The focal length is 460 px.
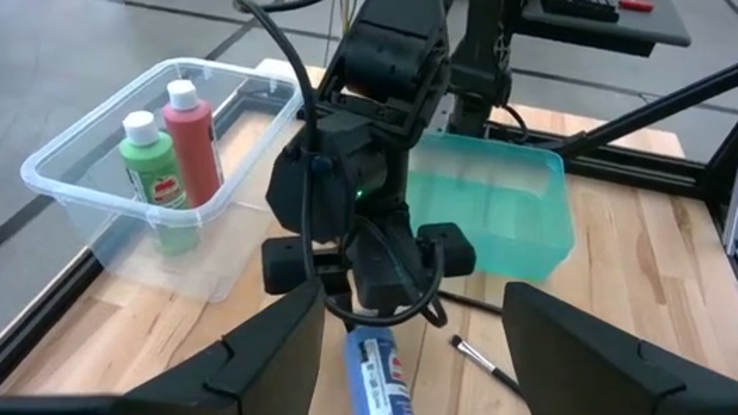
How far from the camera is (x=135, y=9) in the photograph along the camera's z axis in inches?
124.73

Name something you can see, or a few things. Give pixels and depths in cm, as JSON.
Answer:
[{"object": "red bottle", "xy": [197, 146], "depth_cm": 48.7}]

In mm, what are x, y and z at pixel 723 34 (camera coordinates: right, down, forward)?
(2666, -1304, 3384)

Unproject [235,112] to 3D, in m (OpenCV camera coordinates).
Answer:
(-0.178, -0.126, 0.609)

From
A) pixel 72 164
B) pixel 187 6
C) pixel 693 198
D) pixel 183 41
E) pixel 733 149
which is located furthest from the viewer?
pixel 187 6

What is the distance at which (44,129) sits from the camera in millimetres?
2122

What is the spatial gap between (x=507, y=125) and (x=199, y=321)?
539mm

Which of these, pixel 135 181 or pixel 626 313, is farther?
pixel 626 313

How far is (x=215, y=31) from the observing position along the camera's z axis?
2978mm

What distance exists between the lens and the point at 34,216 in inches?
67.76

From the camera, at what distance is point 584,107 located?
8.264ft

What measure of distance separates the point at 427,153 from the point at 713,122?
2.444 meters

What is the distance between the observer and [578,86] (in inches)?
106.10

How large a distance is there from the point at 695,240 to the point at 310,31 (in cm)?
287.7

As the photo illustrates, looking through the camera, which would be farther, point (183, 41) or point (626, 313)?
point (183, 41)

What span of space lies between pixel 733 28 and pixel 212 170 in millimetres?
4439

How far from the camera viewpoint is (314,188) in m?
0.291

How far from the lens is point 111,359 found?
0.427 meters
